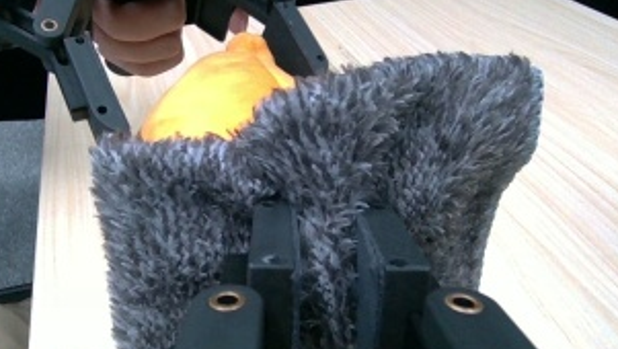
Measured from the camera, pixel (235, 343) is 60 millimetres away.
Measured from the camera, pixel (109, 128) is 141 millimetres away.
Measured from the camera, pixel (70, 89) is 147 millimetres away.
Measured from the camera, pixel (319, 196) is 94 millimetres away.
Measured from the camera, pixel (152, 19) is 212 millimetres away.
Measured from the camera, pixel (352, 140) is 94 millimetres away.
